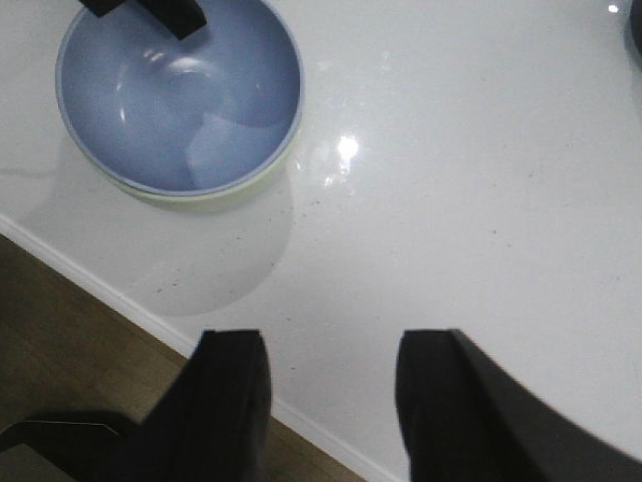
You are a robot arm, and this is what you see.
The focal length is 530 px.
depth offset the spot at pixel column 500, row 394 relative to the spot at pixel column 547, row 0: -35.2 centimetres
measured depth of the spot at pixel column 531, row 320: 32.7 centimetres
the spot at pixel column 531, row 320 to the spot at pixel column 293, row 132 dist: 18.4 centimetres
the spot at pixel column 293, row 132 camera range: 30.2 centimetres
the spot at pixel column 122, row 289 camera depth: 32.2 centimetres
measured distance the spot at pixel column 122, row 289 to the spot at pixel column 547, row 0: 40.0 centimetres
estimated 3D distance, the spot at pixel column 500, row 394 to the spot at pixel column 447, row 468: 1.5 centimetres
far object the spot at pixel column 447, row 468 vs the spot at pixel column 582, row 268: The spot at pixel column 582, row 268
